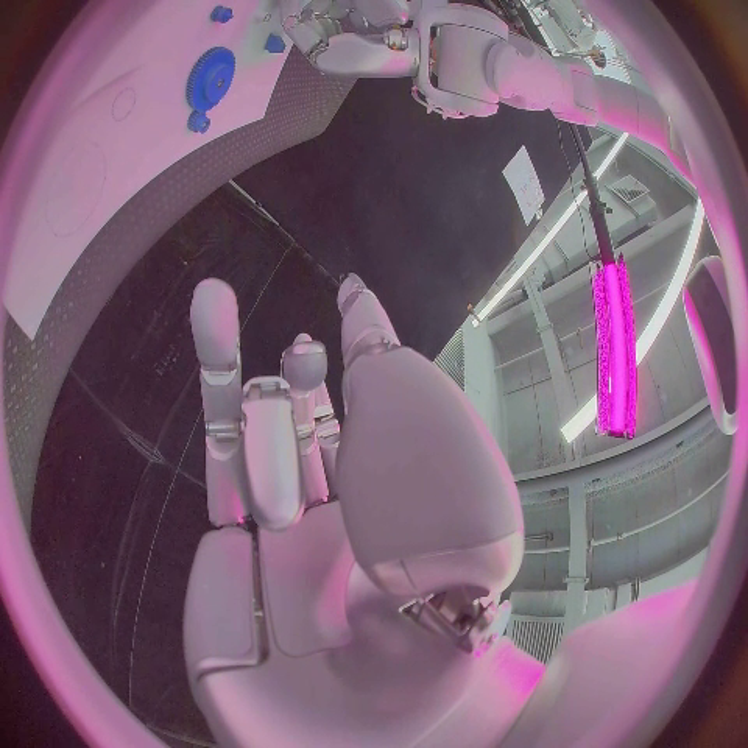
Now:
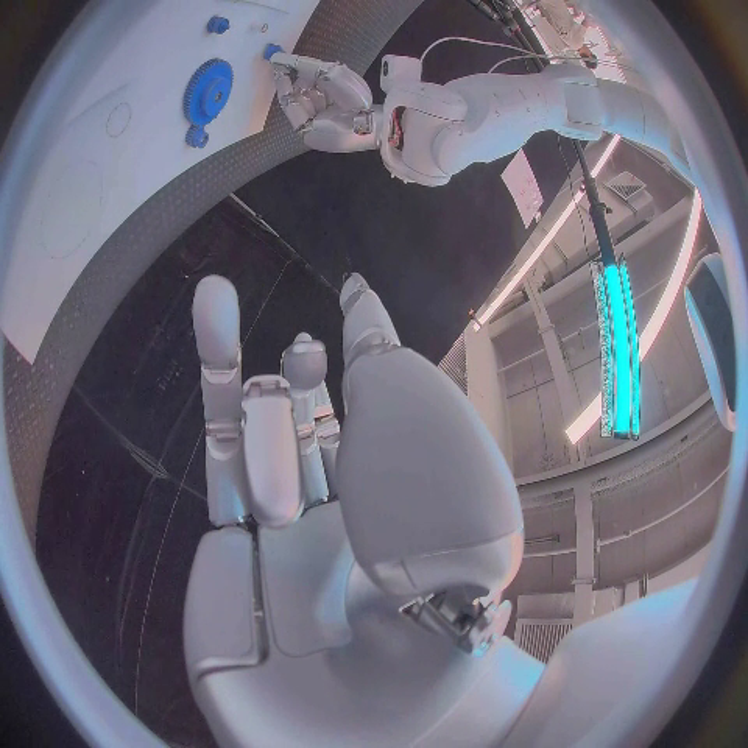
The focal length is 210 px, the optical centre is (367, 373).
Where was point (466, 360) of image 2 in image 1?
[464, 356]
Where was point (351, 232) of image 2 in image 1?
[351, 223]
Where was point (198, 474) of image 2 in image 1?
[194, 460]
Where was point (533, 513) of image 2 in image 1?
[527, 511]
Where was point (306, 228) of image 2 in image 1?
[306, 217]
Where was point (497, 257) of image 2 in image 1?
[497, 253]
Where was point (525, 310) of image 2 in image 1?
[525, 309]
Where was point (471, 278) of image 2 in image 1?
[470, 272]
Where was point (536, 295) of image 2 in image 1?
[536, 294]
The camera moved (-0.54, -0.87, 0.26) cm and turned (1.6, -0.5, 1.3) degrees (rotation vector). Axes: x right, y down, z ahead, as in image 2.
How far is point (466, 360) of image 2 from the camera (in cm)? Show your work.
Same point in image 1: (464, 356)
Lens distortion: small
With the camera's turn undone = (464, 356) rotated by (-1.6, 0.5, -1.3) degrees = (466, 360)
Parallax in x = 466 - 466 = 0 px, too small to triangulate
Estimated depth ≈ 201.6 cm
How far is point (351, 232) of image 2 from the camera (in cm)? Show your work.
Same point in image 1: (351, 223)
Lens distortion: too large to triangulate
Estimated depth ≈ 87.8 cm
